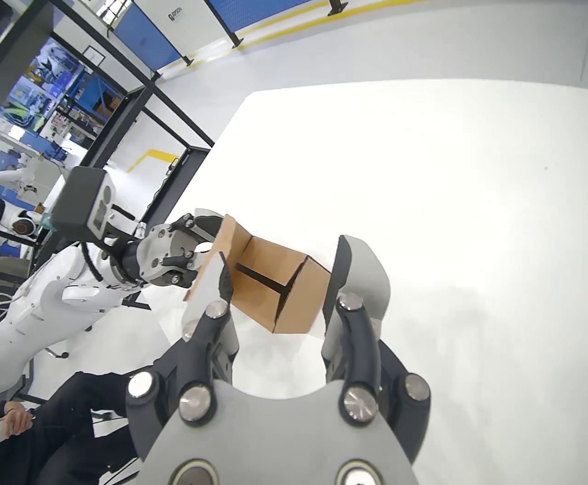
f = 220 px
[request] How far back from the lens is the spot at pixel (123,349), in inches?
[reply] 57.1
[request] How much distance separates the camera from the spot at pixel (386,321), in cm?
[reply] 23.8
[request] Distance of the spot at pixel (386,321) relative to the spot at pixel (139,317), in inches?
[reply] 69.2
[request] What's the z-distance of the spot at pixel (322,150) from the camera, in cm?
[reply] 38.4
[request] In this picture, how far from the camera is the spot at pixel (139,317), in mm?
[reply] 1536
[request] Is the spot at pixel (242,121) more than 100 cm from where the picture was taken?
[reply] no
